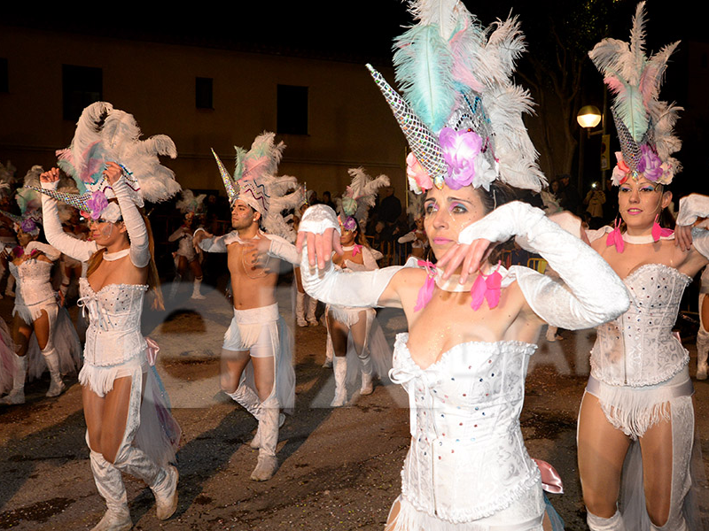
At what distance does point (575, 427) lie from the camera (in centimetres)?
600

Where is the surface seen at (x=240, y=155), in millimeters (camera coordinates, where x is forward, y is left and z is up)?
(6233, 1130, 1096)

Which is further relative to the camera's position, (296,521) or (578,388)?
(578,388)

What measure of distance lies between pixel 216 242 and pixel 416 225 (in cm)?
698

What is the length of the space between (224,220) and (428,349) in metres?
16.4

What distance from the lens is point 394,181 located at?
2477 centimetres

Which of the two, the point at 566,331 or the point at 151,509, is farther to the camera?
the point at 566,331

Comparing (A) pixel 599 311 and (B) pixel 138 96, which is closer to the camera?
(A) pixel 599 311

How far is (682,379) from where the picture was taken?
3.40 m

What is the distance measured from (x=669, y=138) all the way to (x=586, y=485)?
2.13m

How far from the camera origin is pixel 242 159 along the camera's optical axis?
6166 millimetres

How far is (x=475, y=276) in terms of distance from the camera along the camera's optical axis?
2.36 metres

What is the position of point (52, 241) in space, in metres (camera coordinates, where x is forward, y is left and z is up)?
(4.86, 2.33, 0.19)

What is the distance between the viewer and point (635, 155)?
3.61 metres

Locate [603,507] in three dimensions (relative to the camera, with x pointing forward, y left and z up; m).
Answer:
(3.33, -1.34, -1.30)

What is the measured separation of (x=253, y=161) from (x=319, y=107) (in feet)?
61.5

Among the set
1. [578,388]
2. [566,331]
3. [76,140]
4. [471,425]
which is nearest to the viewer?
[471,425]

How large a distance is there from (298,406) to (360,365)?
93cm

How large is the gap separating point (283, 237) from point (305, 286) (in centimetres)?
382

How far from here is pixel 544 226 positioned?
1.87 meters

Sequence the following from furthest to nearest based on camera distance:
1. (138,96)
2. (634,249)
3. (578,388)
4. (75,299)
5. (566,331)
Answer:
1. (138,96)
2. (75,299)
3. (566,331)
4. (578,388)
5. (634,249)

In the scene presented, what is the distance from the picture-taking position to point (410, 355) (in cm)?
233

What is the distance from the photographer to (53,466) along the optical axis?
5239 mm
